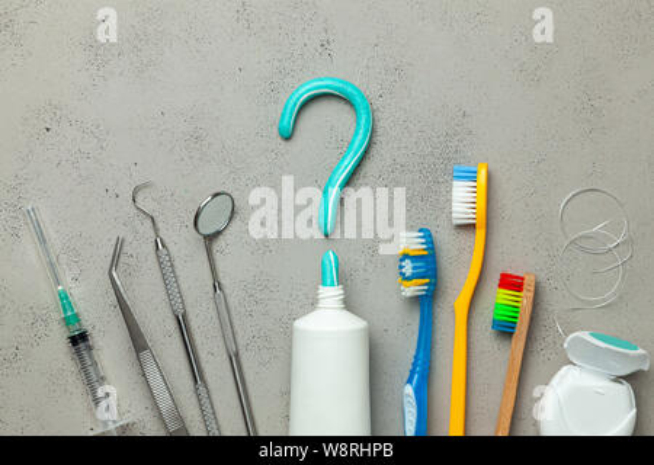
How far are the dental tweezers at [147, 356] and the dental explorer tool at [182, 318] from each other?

~2.6 centimeters

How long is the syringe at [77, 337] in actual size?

~12.5 centimeters

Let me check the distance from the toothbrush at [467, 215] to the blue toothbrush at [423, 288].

~4.3 centimeters

